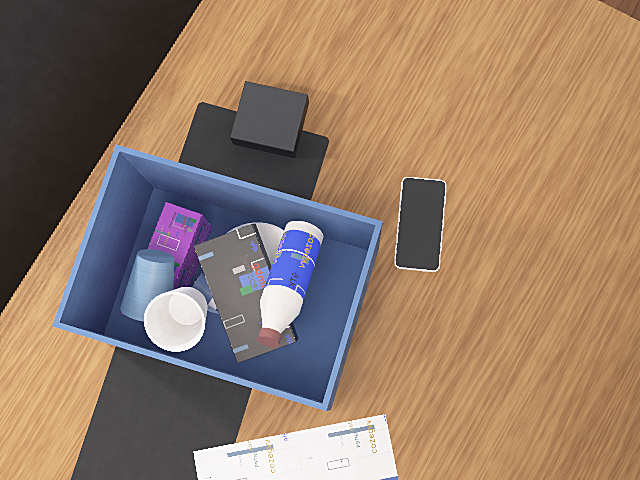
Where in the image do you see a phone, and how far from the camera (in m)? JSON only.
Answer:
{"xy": [420, 224], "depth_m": 1.439}

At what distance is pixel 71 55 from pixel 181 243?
1.791ft

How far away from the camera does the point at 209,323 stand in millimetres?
1430

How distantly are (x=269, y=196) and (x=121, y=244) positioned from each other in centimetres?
27.7

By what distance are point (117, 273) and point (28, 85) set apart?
0.424 m

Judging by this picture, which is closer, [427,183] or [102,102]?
[427,183]

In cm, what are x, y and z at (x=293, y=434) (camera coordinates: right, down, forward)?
(-4.0, 29.5, 139.8)

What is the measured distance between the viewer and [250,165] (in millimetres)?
1475

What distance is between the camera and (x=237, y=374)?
1415 millimetres

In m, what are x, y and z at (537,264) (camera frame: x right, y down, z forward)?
(0.338, 0.038, 1.429)

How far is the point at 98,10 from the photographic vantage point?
5.562 feet

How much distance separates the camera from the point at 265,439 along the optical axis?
1.398m

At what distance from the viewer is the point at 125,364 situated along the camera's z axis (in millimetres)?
1427

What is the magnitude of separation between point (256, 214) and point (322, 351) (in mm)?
235

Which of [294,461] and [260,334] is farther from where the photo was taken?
[294,461]

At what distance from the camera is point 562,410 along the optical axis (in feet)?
4.556

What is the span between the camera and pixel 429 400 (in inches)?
55.09

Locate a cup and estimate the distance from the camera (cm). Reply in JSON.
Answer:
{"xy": [176, 319], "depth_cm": 127.9}

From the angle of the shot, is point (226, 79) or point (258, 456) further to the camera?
point (226, 79)
